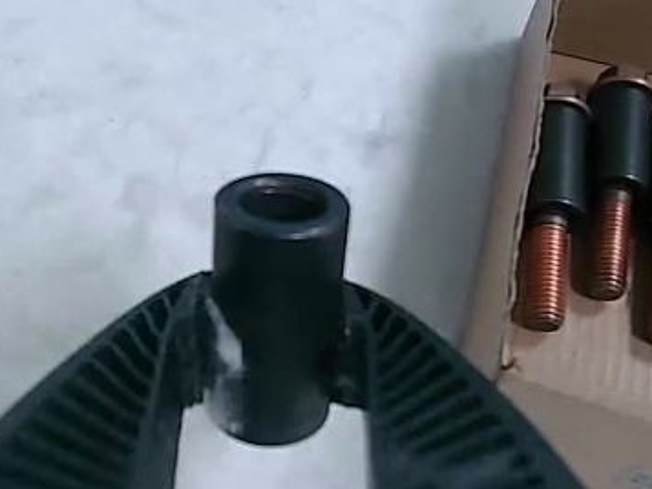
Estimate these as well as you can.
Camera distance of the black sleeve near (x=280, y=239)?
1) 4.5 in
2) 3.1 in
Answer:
1) 4.5 in
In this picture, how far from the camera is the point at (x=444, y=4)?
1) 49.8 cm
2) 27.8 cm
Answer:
2) 27.8 cm
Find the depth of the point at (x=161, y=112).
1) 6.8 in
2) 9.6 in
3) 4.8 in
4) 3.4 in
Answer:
2) 9.6 in
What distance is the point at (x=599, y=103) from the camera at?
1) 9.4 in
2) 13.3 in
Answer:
1) 9.4 in
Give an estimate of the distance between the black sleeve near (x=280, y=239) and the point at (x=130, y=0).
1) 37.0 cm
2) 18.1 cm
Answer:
2) 18.1 cm
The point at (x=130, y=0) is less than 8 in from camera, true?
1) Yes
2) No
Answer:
2) No
